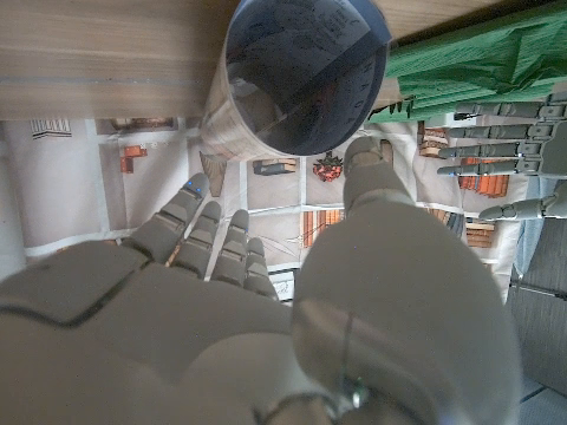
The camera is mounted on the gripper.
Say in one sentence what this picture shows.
A grey robotic hand reaches toward an open cylinder, with patterned fabric behind it and another robotic hand at the right.
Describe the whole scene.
A large grey robotic hand fills the lower part of the view, with its fingers extended toward an open cylinder near the top. Behind it is pale fabric printed with books and other shelf items, beside a wood-coloured surface and a crinkled green material. The fingers of a second robotic hand reach in from the right.
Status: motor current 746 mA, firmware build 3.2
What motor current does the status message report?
The reported motor current is 746 mA.
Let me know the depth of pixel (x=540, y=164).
368mm
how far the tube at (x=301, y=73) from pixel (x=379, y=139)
624mm
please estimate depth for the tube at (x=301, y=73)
292mm
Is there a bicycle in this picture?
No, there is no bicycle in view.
